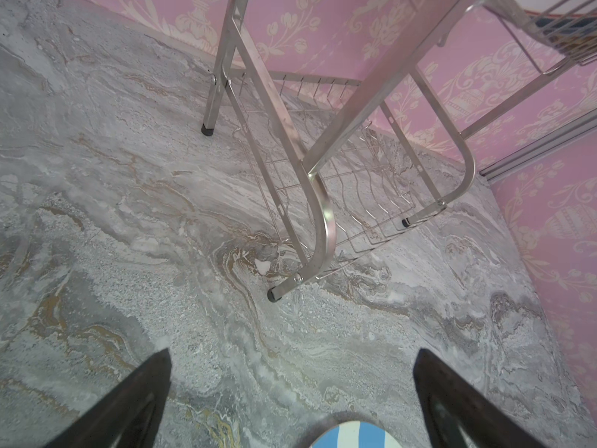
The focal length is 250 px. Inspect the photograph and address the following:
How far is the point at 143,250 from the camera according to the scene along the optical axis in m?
0.254

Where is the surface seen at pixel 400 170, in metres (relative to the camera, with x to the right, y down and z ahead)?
(0.223, -0.112, 0.559)

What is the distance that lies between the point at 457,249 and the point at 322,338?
1.294 ft

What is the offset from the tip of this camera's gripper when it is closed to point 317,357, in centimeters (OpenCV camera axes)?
(2.5, 9.9, 20.8)

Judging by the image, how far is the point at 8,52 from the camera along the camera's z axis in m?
0.260

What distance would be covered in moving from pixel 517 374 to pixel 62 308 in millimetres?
689

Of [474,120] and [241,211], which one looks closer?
[241,211]

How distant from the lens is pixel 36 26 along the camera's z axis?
0.285m

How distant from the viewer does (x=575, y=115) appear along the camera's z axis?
63.0 cm

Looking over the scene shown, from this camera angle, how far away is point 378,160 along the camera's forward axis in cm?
53.0

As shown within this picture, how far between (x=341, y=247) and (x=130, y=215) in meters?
0.277

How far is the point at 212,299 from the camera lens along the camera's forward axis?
0.883 feet

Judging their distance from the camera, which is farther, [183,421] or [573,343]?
[573,343]

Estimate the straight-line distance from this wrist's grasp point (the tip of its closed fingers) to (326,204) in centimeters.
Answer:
12.0

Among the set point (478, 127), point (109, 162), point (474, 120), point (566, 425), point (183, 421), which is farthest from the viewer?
point (474, 120)

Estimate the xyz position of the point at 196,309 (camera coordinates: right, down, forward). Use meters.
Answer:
(-0.105, 0.082, 0.258)

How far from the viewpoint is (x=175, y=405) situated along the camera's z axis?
0.221 metres

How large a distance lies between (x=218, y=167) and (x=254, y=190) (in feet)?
0.184

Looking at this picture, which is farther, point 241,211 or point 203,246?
point 241,211

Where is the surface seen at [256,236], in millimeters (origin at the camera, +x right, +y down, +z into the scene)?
(-54, 15, 324)

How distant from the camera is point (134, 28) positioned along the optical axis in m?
0.357

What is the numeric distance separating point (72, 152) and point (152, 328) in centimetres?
19.1

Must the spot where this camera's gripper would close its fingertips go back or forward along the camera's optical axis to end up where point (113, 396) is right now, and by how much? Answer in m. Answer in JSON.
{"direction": "back", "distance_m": 0.026}

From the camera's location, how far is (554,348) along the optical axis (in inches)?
22.81

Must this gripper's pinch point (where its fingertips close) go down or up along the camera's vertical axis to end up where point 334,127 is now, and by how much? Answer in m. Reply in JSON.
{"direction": "up", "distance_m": 0.108}

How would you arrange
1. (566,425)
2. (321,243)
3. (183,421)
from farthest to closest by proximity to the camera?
(566,425), (183,421), (321,243)

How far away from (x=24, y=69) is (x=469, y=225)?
0.807m
